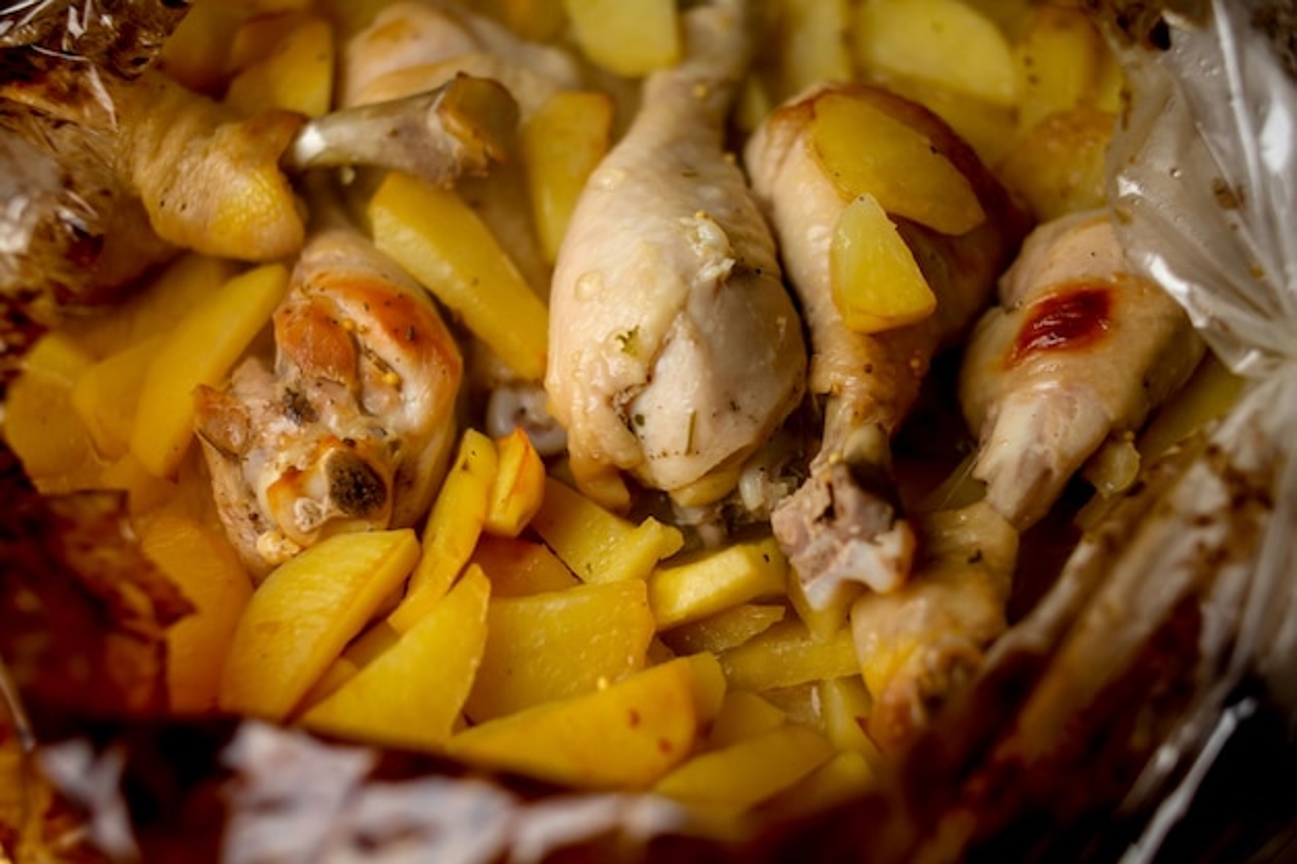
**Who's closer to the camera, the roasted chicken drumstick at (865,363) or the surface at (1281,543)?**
The surface at (1281,543).

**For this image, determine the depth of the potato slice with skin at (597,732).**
16.0 in.

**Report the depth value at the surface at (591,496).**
19.3 in.

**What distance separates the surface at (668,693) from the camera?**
16.5 in.

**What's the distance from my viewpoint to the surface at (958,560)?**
16.9 in.

